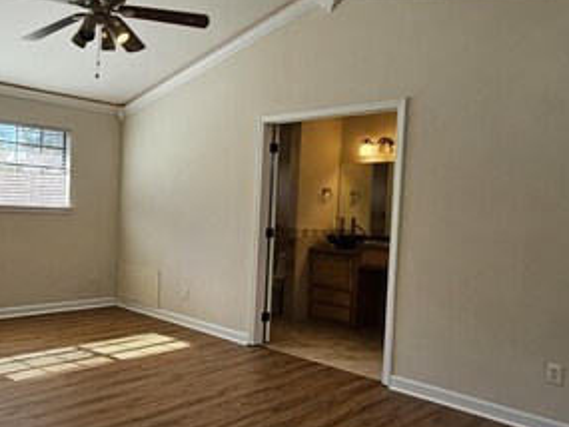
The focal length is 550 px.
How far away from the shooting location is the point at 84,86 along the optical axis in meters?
5.76

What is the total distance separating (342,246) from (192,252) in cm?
177

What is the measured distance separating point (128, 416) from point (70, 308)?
3.18 meters

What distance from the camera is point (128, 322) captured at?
5.75m

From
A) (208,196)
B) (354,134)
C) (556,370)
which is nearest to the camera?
(556,370)

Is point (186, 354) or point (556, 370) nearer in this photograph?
point (556, 370)

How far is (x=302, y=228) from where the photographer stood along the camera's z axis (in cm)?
652

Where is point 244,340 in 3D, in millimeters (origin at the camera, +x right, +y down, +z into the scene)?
(-408, 1200, 5249)

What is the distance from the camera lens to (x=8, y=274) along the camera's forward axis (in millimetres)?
5490

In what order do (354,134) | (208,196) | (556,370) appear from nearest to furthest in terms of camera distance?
(556,370) → (208,196) → (354,134)

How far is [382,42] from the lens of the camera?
4.46 metres

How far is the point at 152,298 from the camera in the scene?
6.15 metres

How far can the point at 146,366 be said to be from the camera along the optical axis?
4314 mm

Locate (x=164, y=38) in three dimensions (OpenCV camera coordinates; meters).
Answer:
(-1.11, -1.60, 4.96)

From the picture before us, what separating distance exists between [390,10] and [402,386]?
2.81 meters

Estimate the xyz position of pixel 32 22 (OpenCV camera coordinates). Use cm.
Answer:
(-205, -156, 422)

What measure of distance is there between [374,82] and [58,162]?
142 inches

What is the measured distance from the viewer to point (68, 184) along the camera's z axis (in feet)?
20.0

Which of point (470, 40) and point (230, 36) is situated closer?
point (470, 40)

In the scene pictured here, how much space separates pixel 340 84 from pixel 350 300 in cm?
255

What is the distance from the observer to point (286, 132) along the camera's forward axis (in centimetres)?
613

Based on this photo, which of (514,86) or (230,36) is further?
(230,36)

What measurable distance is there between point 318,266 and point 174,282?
168 cm
